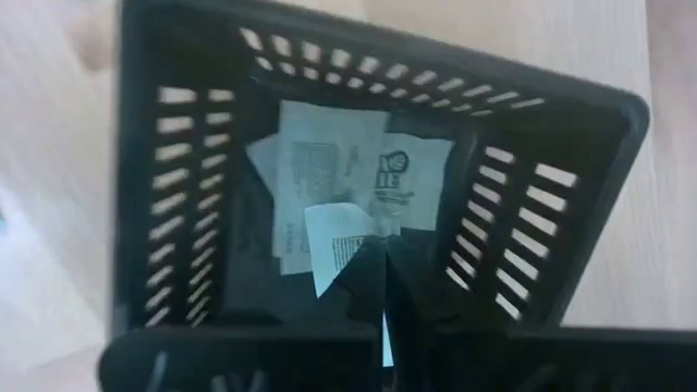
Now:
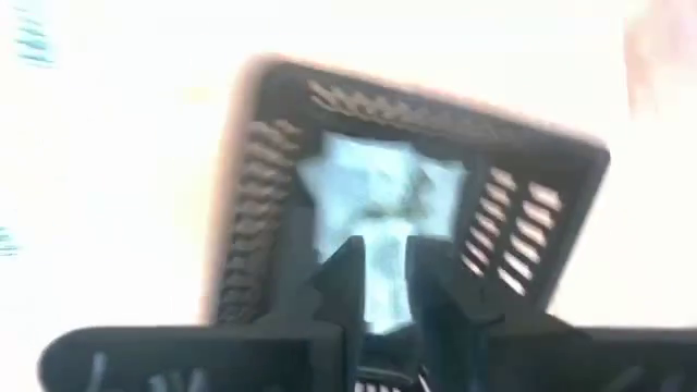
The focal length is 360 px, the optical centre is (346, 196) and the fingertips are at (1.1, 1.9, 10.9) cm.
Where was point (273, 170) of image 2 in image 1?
[204, 151]
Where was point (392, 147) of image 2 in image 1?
[364, 119]
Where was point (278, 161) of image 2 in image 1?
[211, 139]
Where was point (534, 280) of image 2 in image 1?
[540, 280]
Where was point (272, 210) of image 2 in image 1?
[212, 204]
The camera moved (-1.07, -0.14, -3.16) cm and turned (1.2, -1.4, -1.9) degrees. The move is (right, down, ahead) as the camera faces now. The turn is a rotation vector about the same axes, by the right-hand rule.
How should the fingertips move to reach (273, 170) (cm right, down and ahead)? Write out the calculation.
Same point in image 1: (204, 151)
Lens distortion: small
Corrected for the turn = (204, 151) rotated by (-1.2, 1.4, 1.9) degrees = (216, 155)
Shift in x = 216 - 273 = -57 px
Pixels from centre = 216 - 346 = -130 px
Depth = (focal length × move right - pixels from centre × move ahead) / shift = (360 × (-1.07) - (-130) × (-3.16)) / (-57) = (-385.2 - 410.8) / (-57) = -796 / (-57) = 14.0 cm
Right of the camera = (x - centre x) × depth / focal length = (273 - 346) × 14.0 / 360 = -2.8 cm
Down from the camera = (y - centre y) × depth / focal length = (170 - 196) × 14.0 / 360 = -1.0 cm
Offset = (right, down, depth) - fingertips = (-2.8, -1.0, 14.0) - (1.1, 1.9, 10.9) = (-3.9, -2.9, 3.1) cm
Would the fingertips close on that exact spot? no
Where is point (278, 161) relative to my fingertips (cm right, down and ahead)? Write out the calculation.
Same point in image 1: (211, 139)
Lens distortion: small
Corrected for the turn = (211, 139) rotated by (-1.2, 1.4, 1.9) degrees = (223, 143)
Shift in x = 223 - 278 = -55 px
Pixels from centre = 223 - 346 = -123 px
Depth = (focal length × move right - pixels from centre × move ahead) / shift = (360 × (-1.07) - (-123) × (-3.16)) / (-55) = (-385.2 - 388.68) / (-55) = -773.88 / (-55) = 14.1 cm
Right of the camera = (x - centre x) × depth / focal length = (278 - 346) × 14.1 / 360 = -2.7 cm
Down from the camera = (y - centre y) × depth / focal length = (161 - 196) × 14.1 / 360 = -1.4 cm
Offset = (right, down, depth) - fingertips = (-2.7, -1.4, 14.1) - (1.1, 1.9, 10.9) = (-3.8, -3.3, 3.2) cm
Would the fingertips close on that exact spot? no
